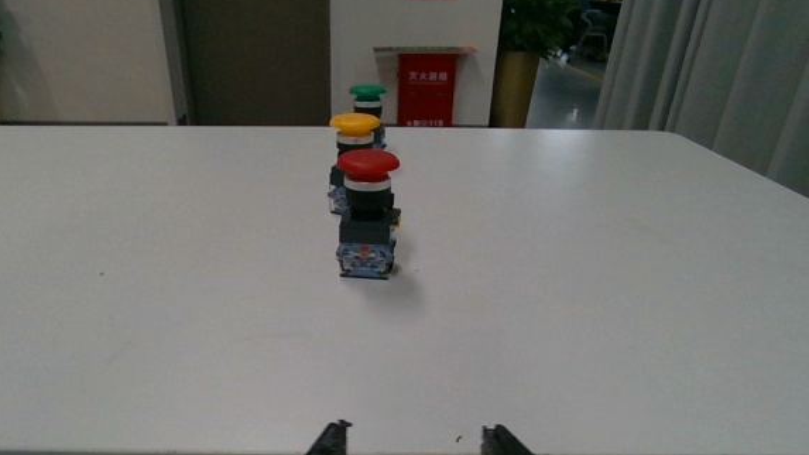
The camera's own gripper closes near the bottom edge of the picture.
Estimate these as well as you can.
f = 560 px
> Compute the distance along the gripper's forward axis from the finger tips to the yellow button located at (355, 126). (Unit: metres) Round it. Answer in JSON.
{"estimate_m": 0.37}
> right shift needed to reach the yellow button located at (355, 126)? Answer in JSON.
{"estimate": false}
